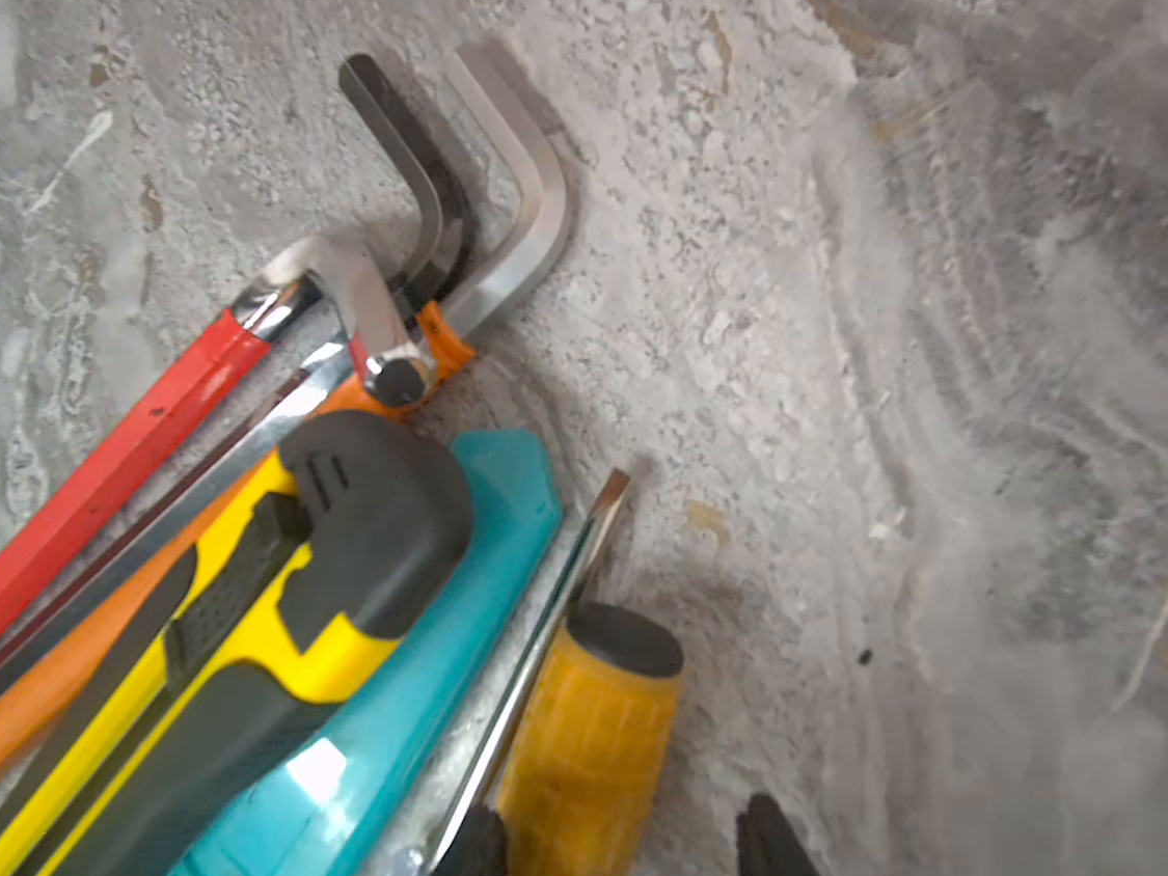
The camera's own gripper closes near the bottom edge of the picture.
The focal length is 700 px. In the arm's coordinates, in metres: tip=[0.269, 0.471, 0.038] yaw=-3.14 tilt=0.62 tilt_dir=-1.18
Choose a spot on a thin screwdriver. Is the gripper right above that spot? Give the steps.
Thin screwdriver: at (584, 548)
Going straight down, the gripper lands at: (599, 838)
Error right in the picture ≈ -0.008 m
Error up in the picture ≈ 0.037 m
Picture right, in the arm's axes = (cos(yaw), sin(yaw)) = (cos(-3.14), sin(-3.14)) = (-1.000, -0.002)
Picture up, in the arm's axes = (-sin(yaw), cos(yaw)) = (0.002, -1.000)
Move = error right × picture right + error up × picture up = -0.008 × (-1.000, -0.002) + 0.037 × (0.002, -1.000) = (0.008, -0.037) m
Target = tip + move = (0.269, 0.471) + (0.008, -0.037) = (0.277, 0.434) m
Distance to move = √(0.008² + (-0.037)²) = 0.038 m
Lined up (within 0.02 m)? 0.038 ≥ 0.02, so no
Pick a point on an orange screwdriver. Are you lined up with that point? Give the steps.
Orange screwdriver: at (584, 753)
Going straight down, the gripper lands at: (599, 838)
Error right in the picture ≈ -0.002 m
Error up in the picture ≈ 0.011 m
Picture right, in the arm's axes = (cos(yaw), sin(yaw)) = (cos(-3.14), sin(-3.14)) = (-1.000, -0.002)
Picture up, in the arm's axes = (-sin(yaw), cos(yaw)) = (0.002, -1.000)
Move = error right × picture right + error up × picture up = -0.002 × (-1.000, -0.002) + 0.011 × (0.002, -1.000) = (0.002, -0.011) m
Target = tip + move = (0.269, 0.471) + (0.002, -0.011) = (0.271, 0.460) m
Distance to move = √(0.002² + (-0.011)²) = 0.011 m
Lined up (within 0.02 m)? 0.011 < 0.02, so yes
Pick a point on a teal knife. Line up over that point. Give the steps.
Teal knife: at (324, 808)
Going straight down, the gripper lands at: (599, 838)
Error right in the picture ≈ -0.050 m
Error up in the picture ≈ -0.003 m
Picture right, in the arm's axes = (cos(yaw), sin(yaw)) = (cos(-3.14), sin(-3.14)) = (-1.000, -0.002)
Picture up, in the arm's axes = (-sin(yaw), cos(yaw)) = (0.002, -1.000)
Move = error right × picture right + error up × picture up = -0.050 × (-1.000, -0.002) + (-0.003) × (0.002, -1.000) = (0.050, 0.003) m
Target = tip + move = (0.269, 0.471) + (0.050, 0.003) = (0.319, 0.474) m
Distance to move = √(0.050² + 0.003²) = 0.050 m
Already lined up (within 0.02 m)? 0.050 ≥ 0.02, so no
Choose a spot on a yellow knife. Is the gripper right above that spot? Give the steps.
Yellow knife: at (260, 657)
Going straight down, the gripper lands at: (599, 838)
Error right in the picture ≈ -0.049 m
Error up in the picture ≈ 0.023 m
Picture right, in the arm's axes = (cos(yaw), sin(yaw)) = (cos(-3.14), sin(-3.14)) = (-1.000, -0.002)
Picture up, in the arm's axes = (-sin(yaw), cos(yaw)) = (0.002, -1.000)
Move = error right × picture right + error up × picture up = -0.049 × (-1.000, -0.002) + 0.023 × (0.002, -1.000) = (0.049, -0.023) m
Target = tip + move = (0.269, 0.471) + (0.049, -0.023) = (0.318, 0.448) m
Distance to move = √(0.049² + (-0.023)²) = 0.054 m
Lined up (within 0.02 m)? 0.054 ≥ 0.02, so no
